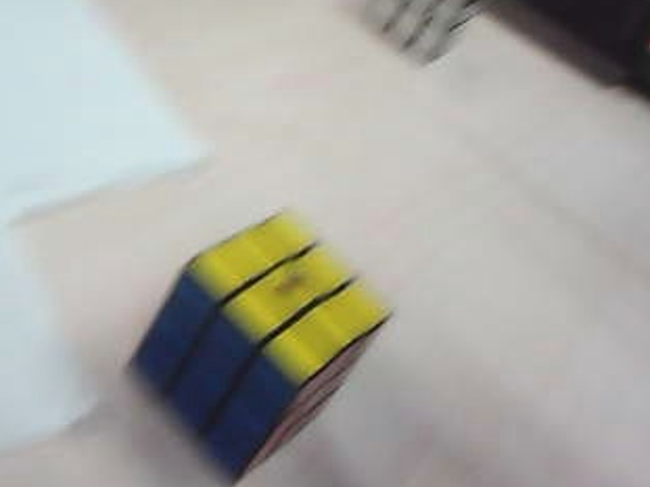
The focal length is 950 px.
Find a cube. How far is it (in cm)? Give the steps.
Pixel: (262, 327)
Edges: (176, 414), (336, 255)
Apparent size = sqrt((336 - 176)**2 + (414 - 255)**2) = 226 px
Real size ~ 8.1 cm
Distance = focal length * real size / apparent size = 950 * 8.1 / 226 = 34.0 cm
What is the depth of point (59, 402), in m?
0.326
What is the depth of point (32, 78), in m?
0.457
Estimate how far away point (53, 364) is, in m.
0.337
